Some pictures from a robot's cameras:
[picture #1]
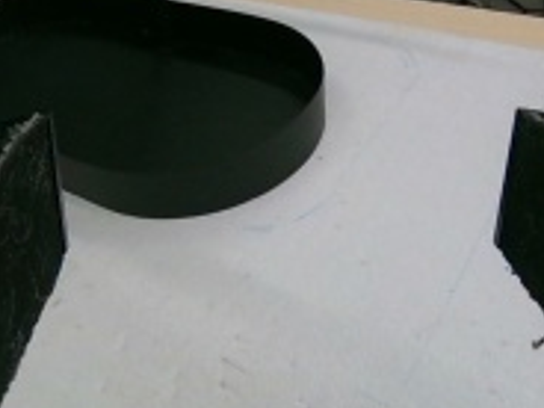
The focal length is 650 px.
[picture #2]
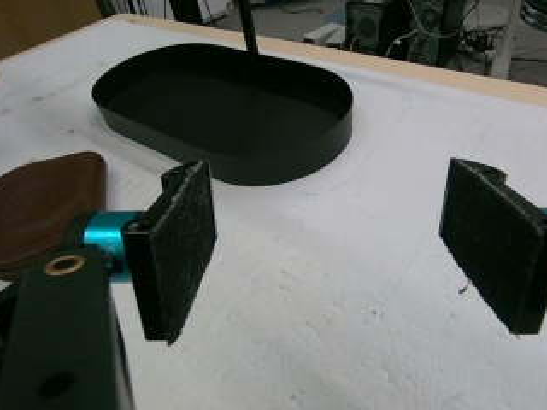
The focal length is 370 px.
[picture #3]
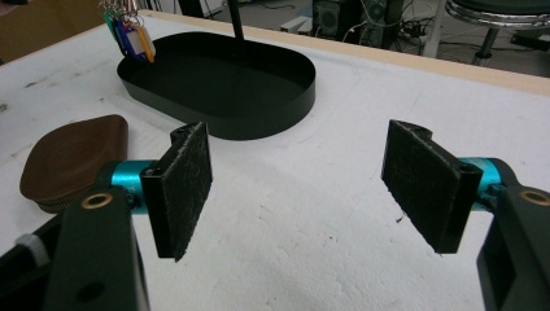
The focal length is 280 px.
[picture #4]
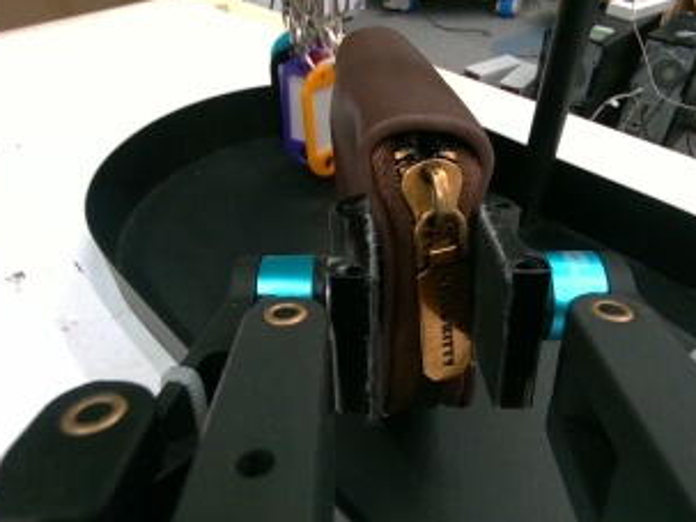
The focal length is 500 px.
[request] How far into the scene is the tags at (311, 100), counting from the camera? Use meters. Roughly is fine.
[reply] Close to 0.20 meters.
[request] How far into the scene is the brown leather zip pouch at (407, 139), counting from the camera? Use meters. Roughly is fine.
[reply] 0.10 meters from the camera.
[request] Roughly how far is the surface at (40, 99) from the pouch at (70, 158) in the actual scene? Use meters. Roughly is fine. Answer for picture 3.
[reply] About 0.23 meters, straight-line.
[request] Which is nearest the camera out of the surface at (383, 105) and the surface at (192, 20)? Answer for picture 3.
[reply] The surface at (383, 105) sits closer.
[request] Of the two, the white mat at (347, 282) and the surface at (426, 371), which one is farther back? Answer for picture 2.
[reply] The white mat at (347, 282) is farther.
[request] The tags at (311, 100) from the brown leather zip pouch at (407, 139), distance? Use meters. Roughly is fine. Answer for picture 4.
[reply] Approximately 0.11 meters.
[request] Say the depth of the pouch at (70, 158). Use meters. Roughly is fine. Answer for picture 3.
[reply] About 0.27 meters.
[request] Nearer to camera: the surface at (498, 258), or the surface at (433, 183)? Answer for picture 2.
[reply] It looks like the surface at (498, 258) is nearer.
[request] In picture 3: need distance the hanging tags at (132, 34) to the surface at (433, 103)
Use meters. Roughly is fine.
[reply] Best guess: 0.38 meters.
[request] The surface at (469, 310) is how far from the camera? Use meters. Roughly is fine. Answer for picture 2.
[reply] That's 0.20 meters.
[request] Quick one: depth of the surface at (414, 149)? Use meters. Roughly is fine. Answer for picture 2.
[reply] 0.30 meters or so.
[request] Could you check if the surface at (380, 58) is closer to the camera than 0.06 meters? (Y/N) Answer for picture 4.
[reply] N
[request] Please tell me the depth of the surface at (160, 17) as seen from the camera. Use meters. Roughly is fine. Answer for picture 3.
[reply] That's 0.64 meters.
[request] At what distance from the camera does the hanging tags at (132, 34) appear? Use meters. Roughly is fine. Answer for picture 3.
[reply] Estimated at 0.37 meters.
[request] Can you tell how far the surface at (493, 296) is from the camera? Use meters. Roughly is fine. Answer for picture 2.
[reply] Close to 0.08 meters.
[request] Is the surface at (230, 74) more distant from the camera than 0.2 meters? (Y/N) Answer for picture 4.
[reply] Y
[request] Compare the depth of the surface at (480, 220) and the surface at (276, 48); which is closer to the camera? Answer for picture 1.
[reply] The nearer one is the surface at (480, 220).
